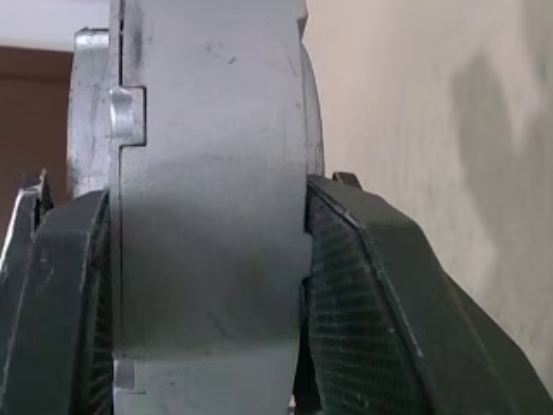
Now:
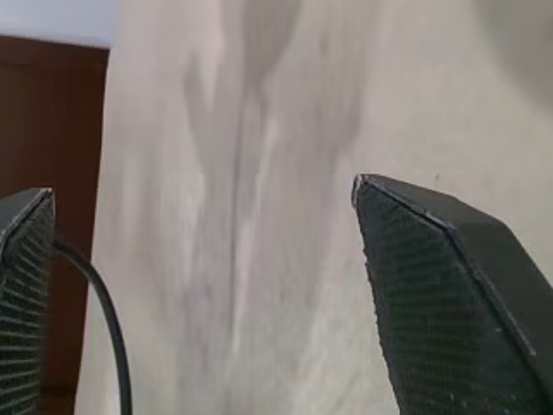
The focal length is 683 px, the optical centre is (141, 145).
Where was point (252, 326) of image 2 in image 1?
hidden
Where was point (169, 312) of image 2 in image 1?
hidden
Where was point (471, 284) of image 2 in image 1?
on the gripper
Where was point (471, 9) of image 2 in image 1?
out of view
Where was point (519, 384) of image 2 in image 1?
on the gripper
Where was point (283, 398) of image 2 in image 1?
out of view
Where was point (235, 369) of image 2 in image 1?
hidden
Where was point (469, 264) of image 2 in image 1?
on the gripper
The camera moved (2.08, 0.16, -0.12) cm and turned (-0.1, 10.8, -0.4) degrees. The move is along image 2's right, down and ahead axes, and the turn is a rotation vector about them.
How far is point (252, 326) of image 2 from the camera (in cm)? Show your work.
In image 1: hidden, so can't triangulate
Depth ≈ 27.3 cm
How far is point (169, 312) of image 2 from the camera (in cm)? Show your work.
In image 1: hidden, so can't triangulate
Depth ≈ 39.9 cm
